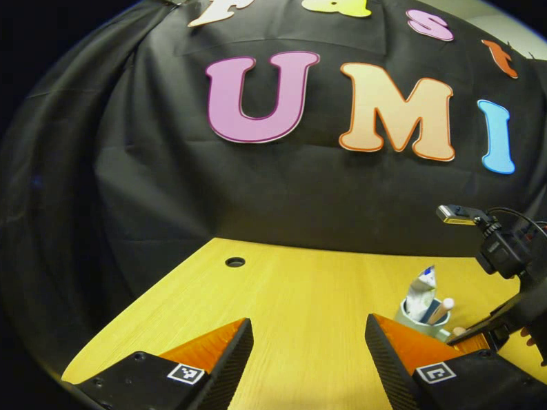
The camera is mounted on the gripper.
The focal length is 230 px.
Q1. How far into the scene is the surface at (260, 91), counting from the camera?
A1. 20.8 inches.

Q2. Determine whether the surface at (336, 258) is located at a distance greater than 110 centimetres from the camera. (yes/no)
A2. No.

